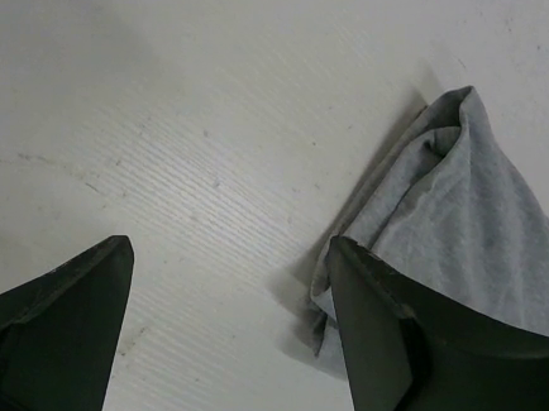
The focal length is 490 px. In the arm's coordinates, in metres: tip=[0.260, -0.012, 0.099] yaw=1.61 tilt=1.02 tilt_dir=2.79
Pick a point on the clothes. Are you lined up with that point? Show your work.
Clothes: pixel (468, 238)
Going straight down, the gripper lands at: (131, 233)
Error right in the picture ≈ 0.216 m
Error up in the picture ≈ -0.009 m
Picture right, in the arm's axes = (cos(yaw), sin(yaw)) = (cos(1.61), sin(1.61)) = (-0.039, 0.999)
Picture up, in the arm's axes = (-sin(yaw), cos(yaw)) = (-0.999, -0.039)
Move = error right × picture right + error up × picture up = 0.216 × (-0.039, 0.999) + (-0.009) × (-0.999, -0.039) = (0.001, 0.216) m
Target = tip + move = (0.260, -0.012) + (0.001, 0.216) = (0.261, 0.204) m
Distance to move = √(0.001² + 0.216²) = 0.216 m
Lined up (within 0.02 m)? 0.216 ≥ 0.02, so no
